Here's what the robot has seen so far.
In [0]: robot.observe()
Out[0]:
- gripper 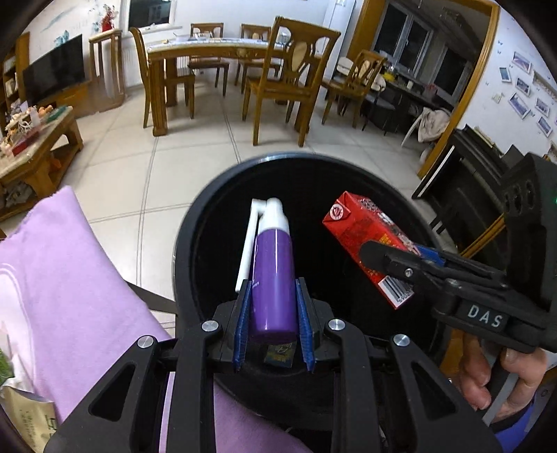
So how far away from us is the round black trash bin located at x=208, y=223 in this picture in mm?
157
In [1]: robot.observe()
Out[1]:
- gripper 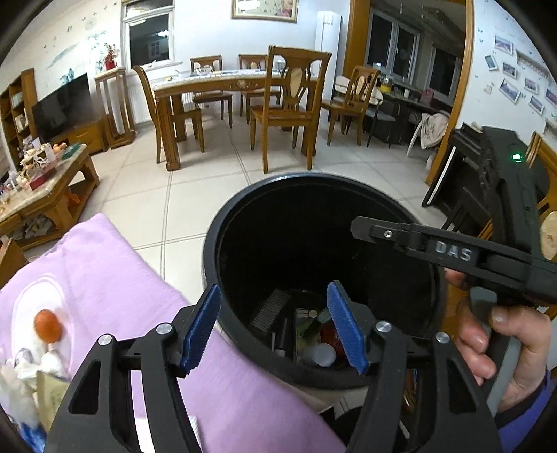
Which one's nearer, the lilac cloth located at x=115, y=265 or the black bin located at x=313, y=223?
lilac cloth
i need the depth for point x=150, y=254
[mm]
1047
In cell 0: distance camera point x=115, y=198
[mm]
1004
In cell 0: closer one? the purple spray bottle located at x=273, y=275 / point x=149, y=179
purple spray bottle located at x=273, y=275
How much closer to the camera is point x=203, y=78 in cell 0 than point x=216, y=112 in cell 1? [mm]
392
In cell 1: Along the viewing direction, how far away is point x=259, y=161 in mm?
1789
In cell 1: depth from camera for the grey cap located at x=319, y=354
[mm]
306
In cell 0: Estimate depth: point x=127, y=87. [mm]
1936
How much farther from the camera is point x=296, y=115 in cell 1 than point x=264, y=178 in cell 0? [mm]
1224
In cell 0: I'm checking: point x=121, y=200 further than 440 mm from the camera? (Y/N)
Y.
